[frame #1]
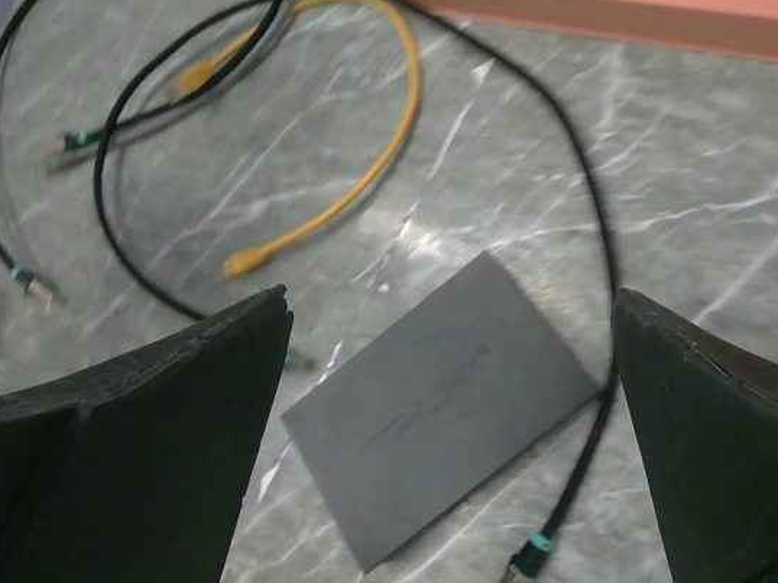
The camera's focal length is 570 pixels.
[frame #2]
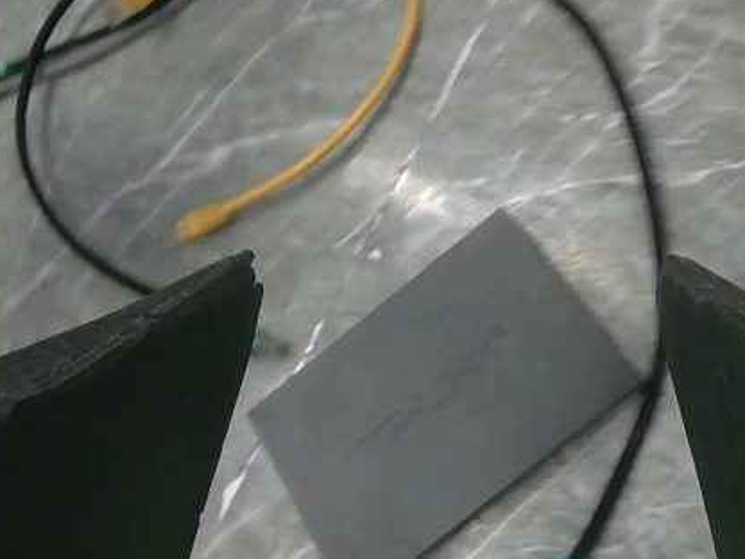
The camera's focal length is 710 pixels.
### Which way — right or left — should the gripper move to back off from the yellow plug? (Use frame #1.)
right

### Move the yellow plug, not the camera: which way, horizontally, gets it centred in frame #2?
right

